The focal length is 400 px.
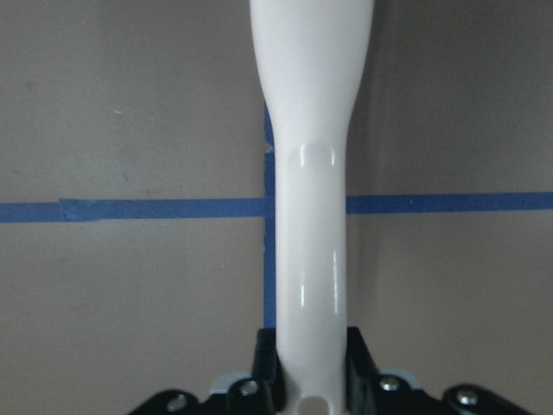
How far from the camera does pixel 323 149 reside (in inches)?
5.30

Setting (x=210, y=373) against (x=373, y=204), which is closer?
(x=373, y=204)

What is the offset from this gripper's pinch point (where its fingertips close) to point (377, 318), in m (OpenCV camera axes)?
(0.043, 0.005, 0.067)

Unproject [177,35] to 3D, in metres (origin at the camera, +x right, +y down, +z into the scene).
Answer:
(-0.045, -0.073, 0.173)

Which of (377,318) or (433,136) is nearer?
(433,136)

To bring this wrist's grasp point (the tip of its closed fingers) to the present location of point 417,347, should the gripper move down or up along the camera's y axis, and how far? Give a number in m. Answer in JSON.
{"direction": "down", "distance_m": 0.024}

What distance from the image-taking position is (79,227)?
195 mm

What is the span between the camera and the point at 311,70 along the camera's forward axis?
0.424ft

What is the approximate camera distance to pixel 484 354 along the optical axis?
24.2cm

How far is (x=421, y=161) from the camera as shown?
20.1 centimetres

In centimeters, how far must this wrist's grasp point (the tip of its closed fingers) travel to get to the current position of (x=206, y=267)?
7.5

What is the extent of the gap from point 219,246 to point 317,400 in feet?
0.309

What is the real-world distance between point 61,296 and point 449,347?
219 mm

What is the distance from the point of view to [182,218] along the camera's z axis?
198mm

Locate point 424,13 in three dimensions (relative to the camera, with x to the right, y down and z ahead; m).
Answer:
(0.064, -0.086, 0.180)

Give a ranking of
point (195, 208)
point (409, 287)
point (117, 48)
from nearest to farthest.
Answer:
point (117, 48)
point (195, 208)
point (409, 287)

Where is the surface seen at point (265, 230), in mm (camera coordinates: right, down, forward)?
(-8, 13, 204)

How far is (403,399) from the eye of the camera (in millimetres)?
106

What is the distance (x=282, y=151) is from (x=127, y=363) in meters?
0.160

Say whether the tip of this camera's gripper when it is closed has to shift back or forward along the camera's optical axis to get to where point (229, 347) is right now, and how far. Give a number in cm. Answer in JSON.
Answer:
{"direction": "forward", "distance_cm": 6.4}

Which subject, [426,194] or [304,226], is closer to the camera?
[304,226]

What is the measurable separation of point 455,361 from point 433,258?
0.073 m

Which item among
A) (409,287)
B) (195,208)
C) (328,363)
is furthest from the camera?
(409,287)

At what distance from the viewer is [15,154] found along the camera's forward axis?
182 millimetres

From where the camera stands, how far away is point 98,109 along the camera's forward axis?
0.179 metres

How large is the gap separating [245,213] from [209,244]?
25mm

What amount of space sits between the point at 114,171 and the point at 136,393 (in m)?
0.130
